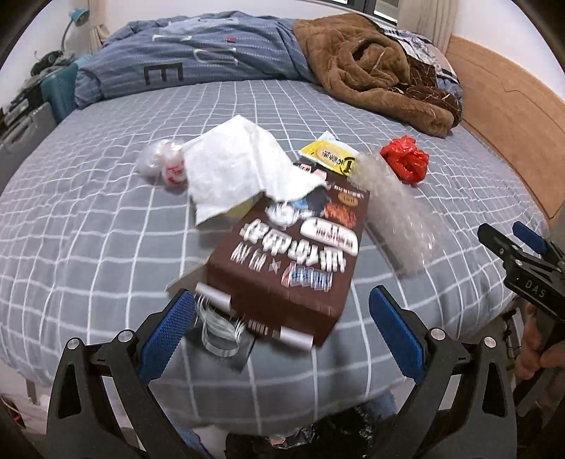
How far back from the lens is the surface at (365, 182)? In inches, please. 8.6in
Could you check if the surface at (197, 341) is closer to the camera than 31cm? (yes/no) yes
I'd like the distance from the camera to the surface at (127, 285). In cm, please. 15.5cm
